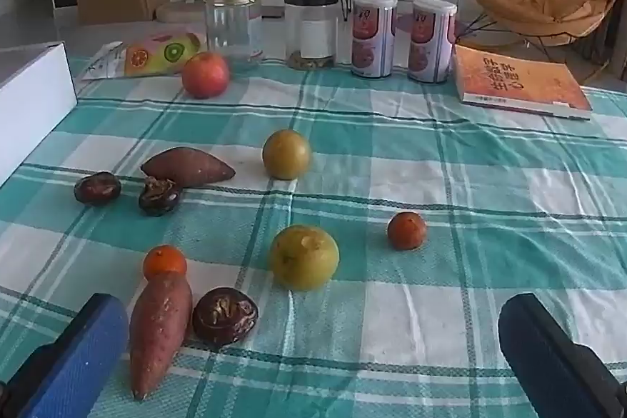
Question: In a horizontally mirrored copy of this shot, the orange book @ <488, 79> sits on which side of the dark round fruit @ <226, 311>, left or right?
Answer: left

Question: If the photo were cut along a vertical line running between the red apple @ <206, 73> and the orange book @ <488, 79>, which piece would hold the red apple @ <206, 73>, the right or left one?
Answer: left

Question: Suppose a radar at the camera lens pinged once. Would the echo off the orange book @ <488, 79> arrive after the echo off the dark round fruit @ <226, 311>?
Answer: yes

Question: Assuming identical actual sizes, which would cover fewer pixels: the sweet potato @ <159, 319> or the orange book @ <488, 79>?
Answer: the orange book

Question: In a left-to-right mirrored copy of this picture, which half holds the sweet potato @ <159, 319>: left or right?
Answer: right

